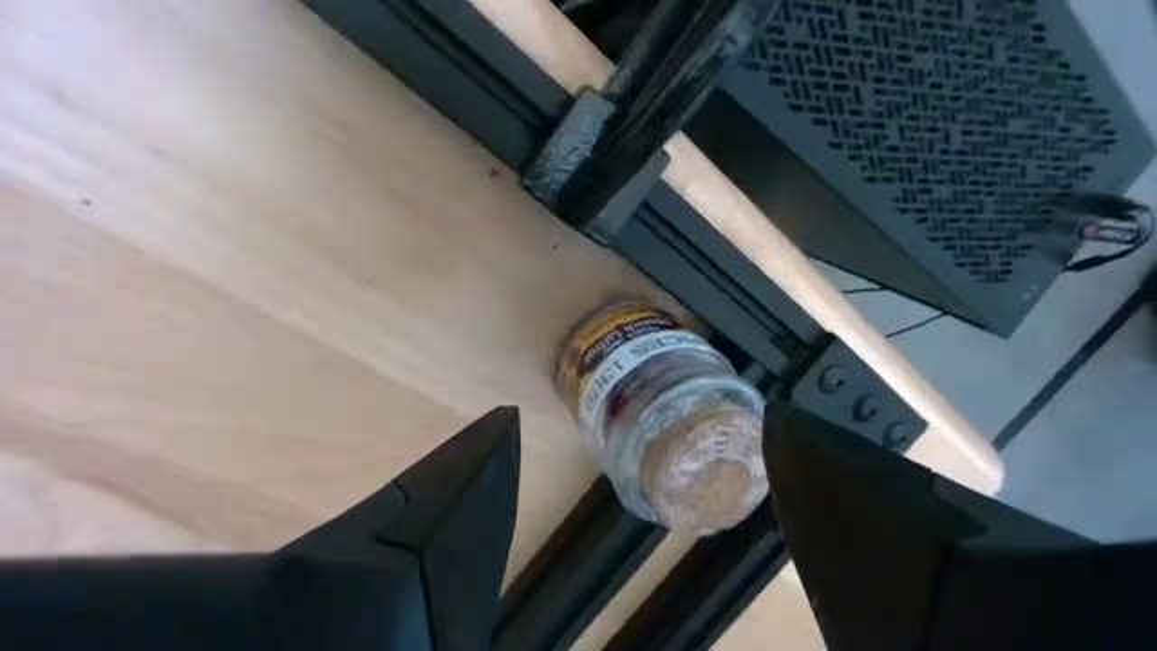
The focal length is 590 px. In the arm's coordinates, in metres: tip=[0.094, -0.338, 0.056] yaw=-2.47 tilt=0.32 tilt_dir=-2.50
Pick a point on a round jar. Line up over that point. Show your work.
Round jar: pixel (673, 420)
Spot straight below the gripper: (548, 316)
Error right in the image ≈ 0.015 m
Error up in the image ≈ -0.009 m
Image right, in the arm's axes = (cos(yaw), sin(yaw)) = (cos(-2.47), sin(-2.47)) = (-0.783, -0.622)
Image up, in the arm's axes = (-sin(yaw), cos(yaw)) = (0.622, -0.783)
Move = error right * image right + error up * image up = 0.015 * (-0.783, -0.622) + (-0.009) * (0.622, -0.783) = (-0.017, -0.002) m
Target = tip + move = (0.094, -0.338) + (-0.017, -0.002) = (0.077, -0.340) m
Distance to move = sqrt((-0.017)^2 + (-0.002)^2) = 0.017 m
Lined up already (within 0.02 m)? 0.017 < 0.02, so yes
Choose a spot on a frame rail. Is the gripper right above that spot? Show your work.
Frame rail: pixel (541, 109)
Spot straight below the gripper: (548, 316)
Error right in the image ≈ -0.007 m
Error up in the image ≈ 0.054 m
Image right, in the arm's axes = (cos(yaw), sin(yaw)) = (cos(-2.47), sin(-2.47)) = (-0.783, -0.622)
Image up, in the arm's axes = (-sin(yaw), cos(yaw)) = (0.622, -0.783)
Move = error right * image right + error up * image up = -0.007 * (-0.783, -0.622) + 0.054 * (0.622, -0.783) = (0.039, -0.038) m
Target = tip + move = (0.094, -0.338) + (0.039, -0.038) = (0.133, -0.376) m
Distance to move = sqrt(0.039^2 + (-0.038)^2) = 0.054 m
Lined up (within 0.02 m)? 0.054 >= 0.02, so no
